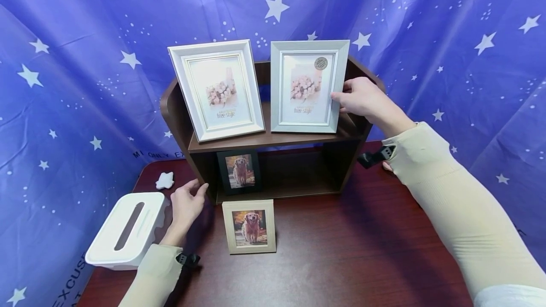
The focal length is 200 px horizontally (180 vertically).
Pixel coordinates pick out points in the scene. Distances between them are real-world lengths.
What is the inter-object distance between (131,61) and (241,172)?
0.434m

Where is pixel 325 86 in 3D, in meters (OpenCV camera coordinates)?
(0.111, -0.152, 0.403)

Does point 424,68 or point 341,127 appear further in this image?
point 424,68

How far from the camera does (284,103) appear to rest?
0.425 m

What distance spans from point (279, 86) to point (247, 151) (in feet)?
0.810

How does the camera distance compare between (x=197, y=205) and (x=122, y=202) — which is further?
(x=122, y=202)

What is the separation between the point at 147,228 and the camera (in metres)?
0.477

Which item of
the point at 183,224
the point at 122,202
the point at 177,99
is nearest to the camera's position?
the point at 177,99

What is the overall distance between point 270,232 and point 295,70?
0.405 m

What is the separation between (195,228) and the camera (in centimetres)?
55.6

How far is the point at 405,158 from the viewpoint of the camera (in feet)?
0.935

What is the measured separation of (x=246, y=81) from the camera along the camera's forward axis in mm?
409

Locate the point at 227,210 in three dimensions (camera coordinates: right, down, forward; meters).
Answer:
(-0.098, 0.146, 0.461)

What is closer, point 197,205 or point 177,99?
point 177,99

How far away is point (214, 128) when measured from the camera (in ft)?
1.411

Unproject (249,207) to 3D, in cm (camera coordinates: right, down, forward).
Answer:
(-4.8, 13.9, 46.1)

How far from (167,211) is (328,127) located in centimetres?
48.2

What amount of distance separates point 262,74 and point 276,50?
121mm

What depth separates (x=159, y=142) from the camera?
2.226 ft

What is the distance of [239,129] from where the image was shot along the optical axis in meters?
0.438

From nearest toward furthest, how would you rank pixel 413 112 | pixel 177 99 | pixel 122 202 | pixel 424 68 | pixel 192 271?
pixel 177 99
pixel 192 271
pixel 122 202
pixel 424 68
pixel 413 112

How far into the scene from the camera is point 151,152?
2.387ft

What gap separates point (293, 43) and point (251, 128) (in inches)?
7.86
